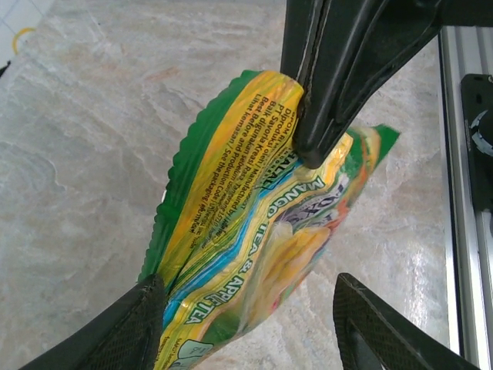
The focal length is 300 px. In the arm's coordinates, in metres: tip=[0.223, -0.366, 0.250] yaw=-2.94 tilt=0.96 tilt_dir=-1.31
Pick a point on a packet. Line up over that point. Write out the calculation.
Packet: pixel (247, 219)
Spot straight below the gripper: (249, 290)
Gap right in the picture ≈ 0.001 m
Gap up in the picture ≈ 0.017 m
Picture right, in the arm's axes = (cos(yaw), sin(yaw)) = (cos(-2.94), sin(-2.94)) = (-0.980, -0.200)
Picture up, in the arm's axes = (-sin(yaw), cos(yaw)) = (0.200, -0.980)
Move = gap right × picture right + gap up × picture up = 0.001 × (-0.980, -0.200) + 0.017 × (0.200, -0.980) = (0.002, -0.017) m
Target = tip + move = (0.223, -0.366) + (0.002, -0.017) = (0.225, -0.383) m
Distance to move = √(0.002² + (-0.017)²) = 0.017 m
Lined up to begin with (within 0.02 m)? 0.017 < 0.02, so yes
